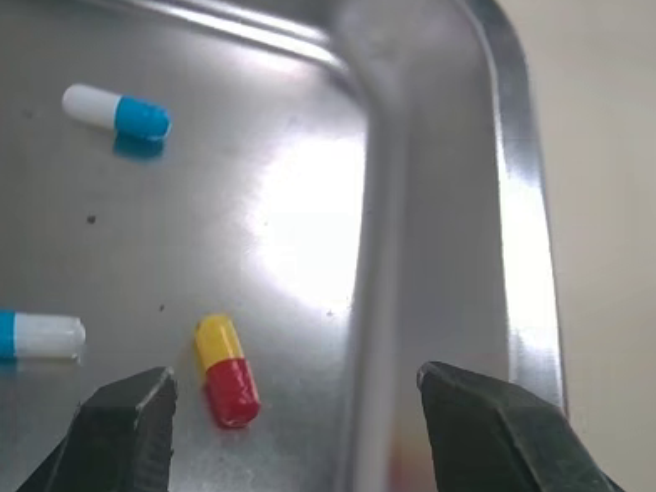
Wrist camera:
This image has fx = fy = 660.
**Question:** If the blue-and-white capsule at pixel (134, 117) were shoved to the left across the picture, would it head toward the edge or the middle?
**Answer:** The edge.

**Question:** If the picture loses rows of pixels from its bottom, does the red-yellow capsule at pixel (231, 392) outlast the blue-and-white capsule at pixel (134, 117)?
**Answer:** No.

